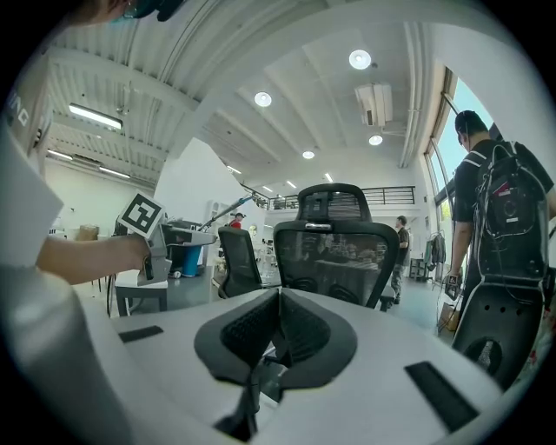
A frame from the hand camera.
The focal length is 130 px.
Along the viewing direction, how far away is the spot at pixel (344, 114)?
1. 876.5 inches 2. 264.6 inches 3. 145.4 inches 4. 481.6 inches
3
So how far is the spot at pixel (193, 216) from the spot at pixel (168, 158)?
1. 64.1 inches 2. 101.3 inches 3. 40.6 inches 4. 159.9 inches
1
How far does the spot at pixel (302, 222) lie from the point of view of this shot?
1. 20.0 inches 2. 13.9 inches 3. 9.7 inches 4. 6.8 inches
1
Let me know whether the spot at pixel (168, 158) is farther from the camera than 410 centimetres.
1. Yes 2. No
2
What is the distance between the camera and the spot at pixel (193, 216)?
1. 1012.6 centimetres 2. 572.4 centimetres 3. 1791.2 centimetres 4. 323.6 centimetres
4
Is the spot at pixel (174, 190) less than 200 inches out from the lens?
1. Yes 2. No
1
